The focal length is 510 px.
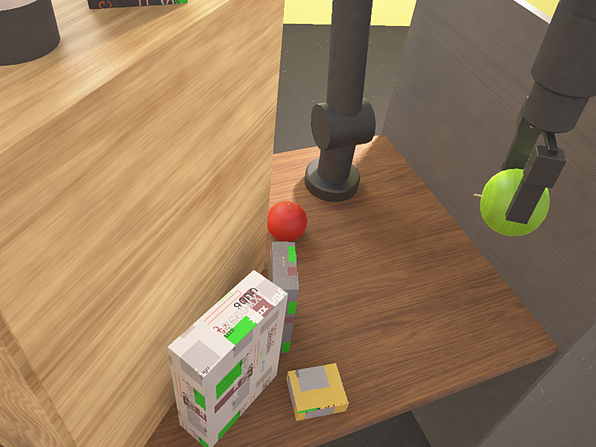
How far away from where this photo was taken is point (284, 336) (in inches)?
31.98

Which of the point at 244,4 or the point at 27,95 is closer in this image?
the point at 27,95

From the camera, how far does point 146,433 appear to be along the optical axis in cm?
71.8

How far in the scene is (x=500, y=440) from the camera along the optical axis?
1464 millimetres

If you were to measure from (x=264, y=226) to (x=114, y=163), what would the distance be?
1.529ft

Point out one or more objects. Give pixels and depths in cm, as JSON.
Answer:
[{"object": "box", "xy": [227, 357], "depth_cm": 60.3}]

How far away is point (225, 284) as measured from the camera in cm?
79.6

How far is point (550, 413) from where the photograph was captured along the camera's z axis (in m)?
1.537

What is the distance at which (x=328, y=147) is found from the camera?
100.8 cm

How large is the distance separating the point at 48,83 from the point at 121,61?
57 millimetres

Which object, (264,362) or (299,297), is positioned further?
(299,297)

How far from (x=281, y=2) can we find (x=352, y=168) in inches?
22.84

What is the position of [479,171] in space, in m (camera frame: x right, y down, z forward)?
(0.357, -0.102, 1.008)

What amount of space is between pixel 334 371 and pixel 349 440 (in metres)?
0.723

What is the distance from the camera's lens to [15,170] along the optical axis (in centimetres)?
32.5

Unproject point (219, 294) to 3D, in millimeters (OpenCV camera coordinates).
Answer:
(-121, 109, 787)

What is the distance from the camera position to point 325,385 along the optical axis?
78.9cm

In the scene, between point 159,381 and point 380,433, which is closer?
point 159,381
